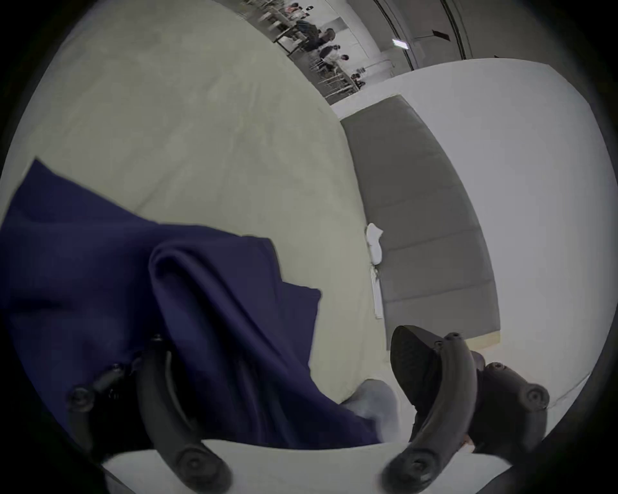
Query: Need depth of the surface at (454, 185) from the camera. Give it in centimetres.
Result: 46.3
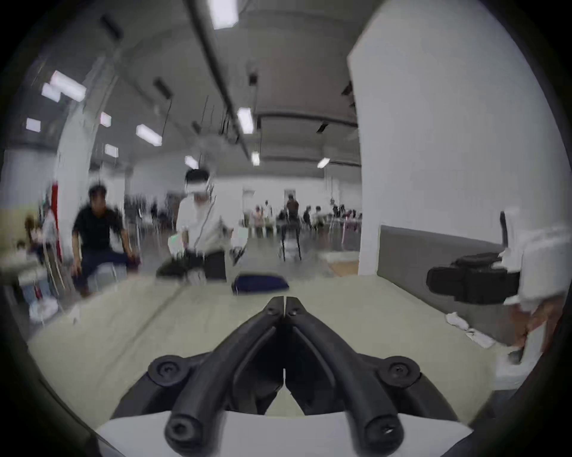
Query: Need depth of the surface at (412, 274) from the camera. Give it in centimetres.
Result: 78.8
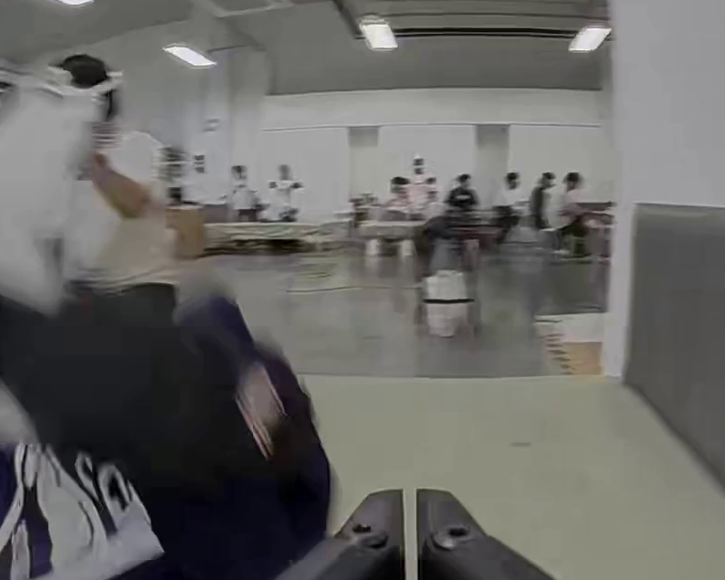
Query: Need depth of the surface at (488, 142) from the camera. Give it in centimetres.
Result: 796.8
